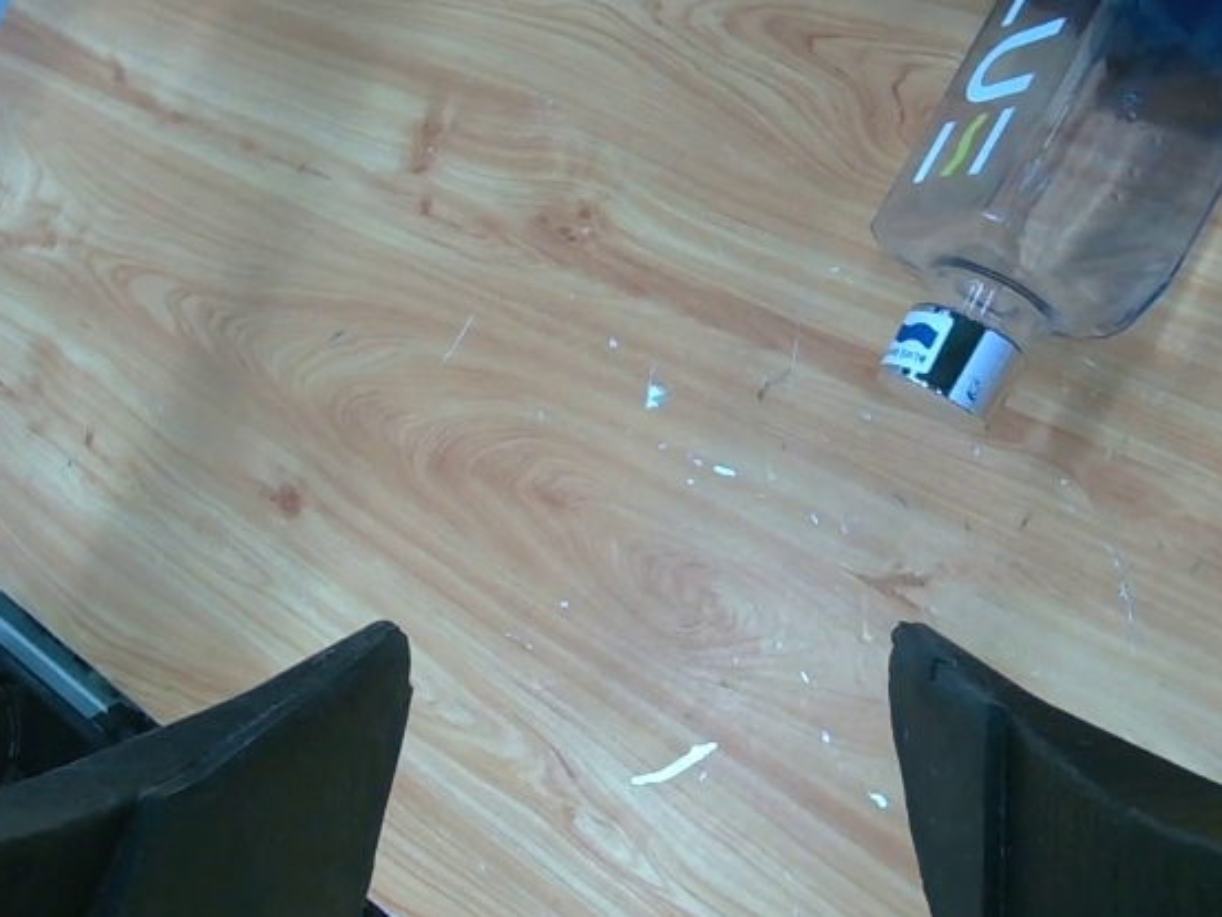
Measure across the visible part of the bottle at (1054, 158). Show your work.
True size: about 7.4 cm
Edge pixels: (947, 96), (1192, 238)
Apparent size = sqrt((1192 - 947)^2 + (238 - 96)^2) = 283 px
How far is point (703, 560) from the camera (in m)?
0.345
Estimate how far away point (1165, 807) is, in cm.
7.8
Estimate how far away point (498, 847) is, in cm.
35.4
